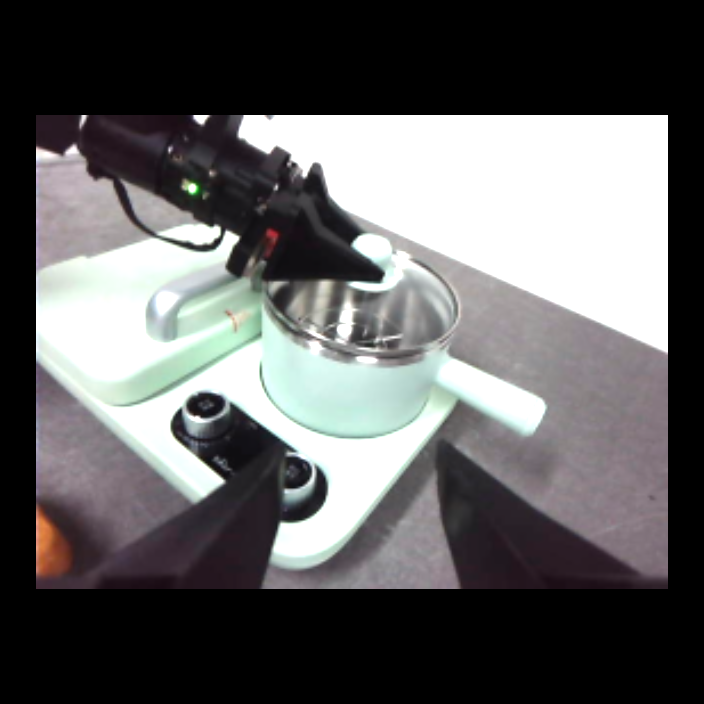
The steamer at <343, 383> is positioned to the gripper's left.
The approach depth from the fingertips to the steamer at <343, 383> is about 18 centimetres.
